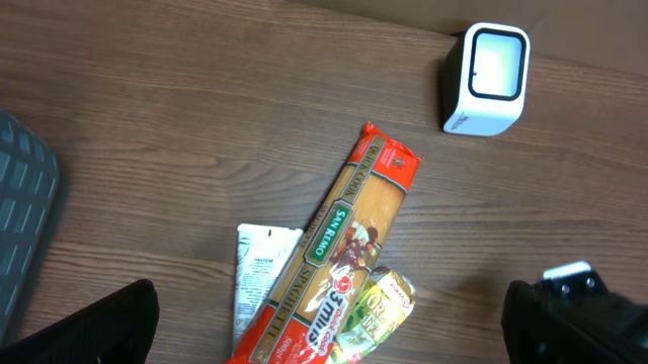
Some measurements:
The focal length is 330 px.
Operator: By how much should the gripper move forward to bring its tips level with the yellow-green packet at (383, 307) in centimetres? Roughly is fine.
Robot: About 18 cm.
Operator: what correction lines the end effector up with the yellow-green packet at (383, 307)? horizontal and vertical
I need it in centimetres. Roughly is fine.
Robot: Shift it 6 cm to the right and 19 cm down.
